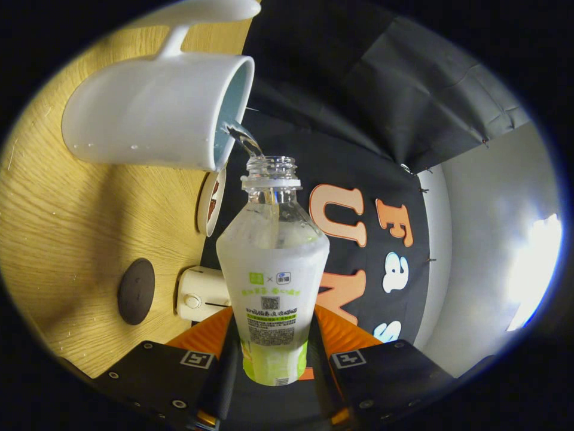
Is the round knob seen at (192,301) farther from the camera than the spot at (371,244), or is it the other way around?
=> The spot at (371,244), I'd say.
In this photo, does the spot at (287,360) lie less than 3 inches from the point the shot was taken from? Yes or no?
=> No
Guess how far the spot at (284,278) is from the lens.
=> Close to 3.1 inches.
